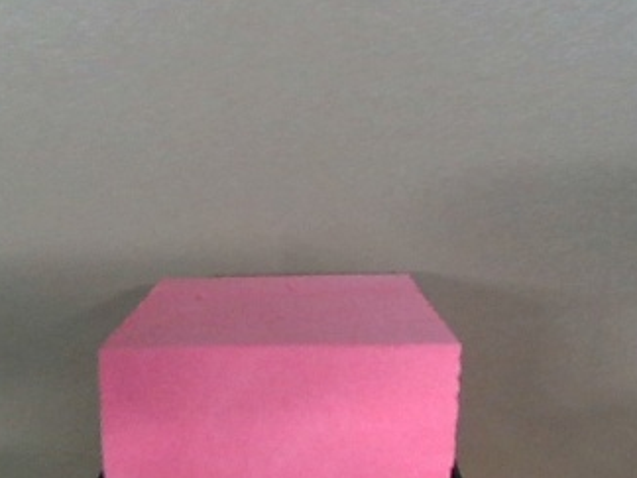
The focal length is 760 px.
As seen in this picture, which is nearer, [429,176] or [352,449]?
[352,449]

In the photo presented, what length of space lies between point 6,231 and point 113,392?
9.9 centimetres

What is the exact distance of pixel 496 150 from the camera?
0.19 meters

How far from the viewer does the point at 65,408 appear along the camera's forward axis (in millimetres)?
210

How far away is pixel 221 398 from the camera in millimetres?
120

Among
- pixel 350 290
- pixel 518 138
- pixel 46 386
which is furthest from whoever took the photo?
pixel 46 386

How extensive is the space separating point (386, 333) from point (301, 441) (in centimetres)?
2.2

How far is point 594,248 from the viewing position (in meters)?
0.19

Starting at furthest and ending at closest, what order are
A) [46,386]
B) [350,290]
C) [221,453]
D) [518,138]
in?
1. [46,386]
2. [518,138]
3. [350,290]
4. [221,453]

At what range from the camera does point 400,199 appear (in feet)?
0.63

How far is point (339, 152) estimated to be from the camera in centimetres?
19.1

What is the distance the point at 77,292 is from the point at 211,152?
5.2 cm

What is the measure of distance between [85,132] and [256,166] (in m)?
0.04

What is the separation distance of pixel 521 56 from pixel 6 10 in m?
0.13

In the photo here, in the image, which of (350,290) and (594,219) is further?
(594,219)

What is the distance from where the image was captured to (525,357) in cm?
19.7

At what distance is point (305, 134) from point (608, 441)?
11.2 cm

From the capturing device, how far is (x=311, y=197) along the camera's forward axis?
0.19 m

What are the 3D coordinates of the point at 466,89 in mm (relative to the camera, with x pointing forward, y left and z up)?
(185, -37, 37)

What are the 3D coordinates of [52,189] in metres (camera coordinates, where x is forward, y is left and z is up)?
(0.199, 0.069, 0.013)

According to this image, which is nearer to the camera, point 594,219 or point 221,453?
point 221,453

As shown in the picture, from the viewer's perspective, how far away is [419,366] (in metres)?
0.12

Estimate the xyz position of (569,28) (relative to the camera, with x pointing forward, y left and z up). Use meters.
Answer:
(0.180, -0.061, 0.051)
